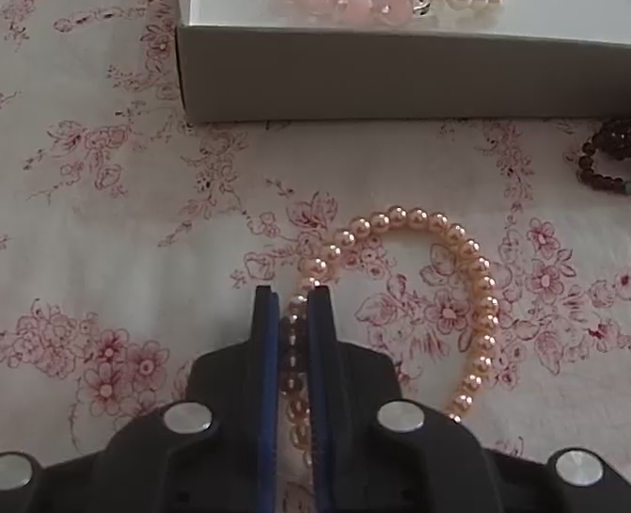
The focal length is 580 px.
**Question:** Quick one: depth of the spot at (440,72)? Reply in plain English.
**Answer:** The spot at (440,72) has a depth from the camera of 14.9 cm.

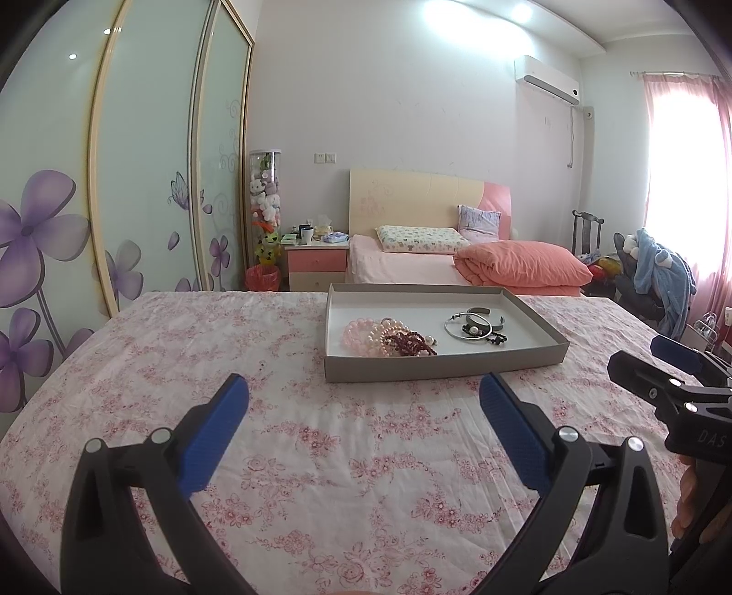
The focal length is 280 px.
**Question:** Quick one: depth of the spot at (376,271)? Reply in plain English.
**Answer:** The spot at (376,271) has a depth from the camera of 157.0 cm.

